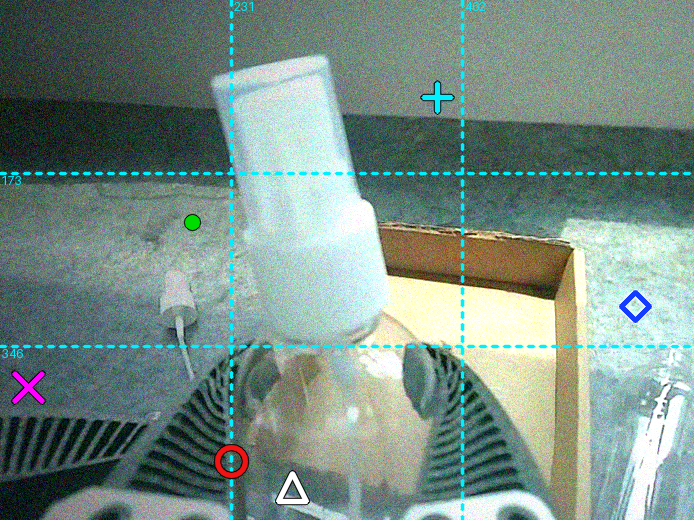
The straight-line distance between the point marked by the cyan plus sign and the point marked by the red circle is 40.3 cm.
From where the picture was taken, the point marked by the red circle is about 8.4 cm away.
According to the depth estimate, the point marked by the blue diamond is 30.0 cm from the camera.
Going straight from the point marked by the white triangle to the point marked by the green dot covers 33.6 cm.
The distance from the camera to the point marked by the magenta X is 31.5 cm.
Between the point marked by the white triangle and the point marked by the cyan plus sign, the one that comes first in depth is the point marked by the white triangle.
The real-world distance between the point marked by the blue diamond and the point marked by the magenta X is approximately 38.6 cm.
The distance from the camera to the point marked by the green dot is 39.7 cm.
